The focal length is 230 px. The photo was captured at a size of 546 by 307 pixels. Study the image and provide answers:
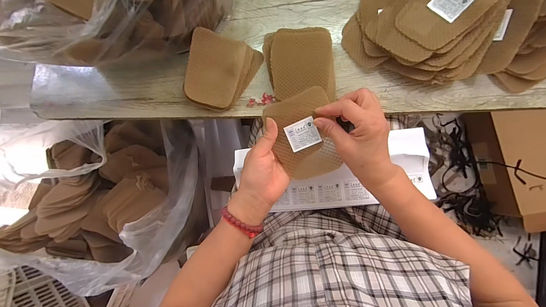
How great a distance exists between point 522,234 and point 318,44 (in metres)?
0.99

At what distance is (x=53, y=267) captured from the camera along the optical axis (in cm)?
58.7

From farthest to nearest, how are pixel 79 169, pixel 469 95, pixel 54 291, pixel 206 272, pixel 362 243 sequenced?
pixel 54 291 → pixel 79 169 → pixel 469 95 → pixel 206 272 → pixel 362 243

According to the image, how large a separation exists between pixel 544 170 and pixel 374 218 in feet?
2.90

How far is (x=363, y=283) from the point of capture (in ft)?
0.72

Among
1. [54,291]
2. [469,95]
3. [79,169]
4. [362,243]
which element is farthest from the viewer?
[54,291]

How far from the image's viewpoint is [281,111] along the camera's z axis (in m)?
0.33

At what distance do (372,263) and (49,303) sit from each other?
1.04 m

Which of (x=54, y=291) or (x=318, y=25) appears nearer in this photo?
(x=318, y=25)

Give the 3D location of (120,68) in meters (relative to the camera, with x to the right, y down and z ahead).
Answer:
(-0.309, -0.172, 0.468)

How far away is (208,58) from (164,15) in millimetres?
86

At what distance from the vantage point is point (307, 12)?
0.43 meters

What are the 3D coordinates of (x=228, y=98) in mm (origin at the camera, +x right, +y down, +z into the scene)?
(-79, -97, 408)

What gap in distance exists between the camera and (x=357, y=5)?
41.4 centimetres

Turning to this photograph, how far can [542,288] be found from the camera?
754 millimetres

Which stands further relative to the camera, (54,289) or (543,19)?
(54,289)

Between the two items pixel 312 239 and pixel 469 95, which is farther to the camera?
pixel 469 95

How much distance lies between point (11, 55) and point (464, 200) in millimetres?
1171

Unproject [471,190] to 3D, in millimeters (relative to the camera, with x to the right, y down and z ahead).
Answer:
(706, 132, 825)

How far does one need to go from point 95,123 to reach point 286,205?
20.70 inches

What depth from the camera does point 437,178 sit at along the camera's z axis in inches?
33.18

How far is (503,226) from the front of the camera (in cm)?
80.1

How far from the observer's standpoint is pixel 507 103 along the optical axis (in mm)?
366
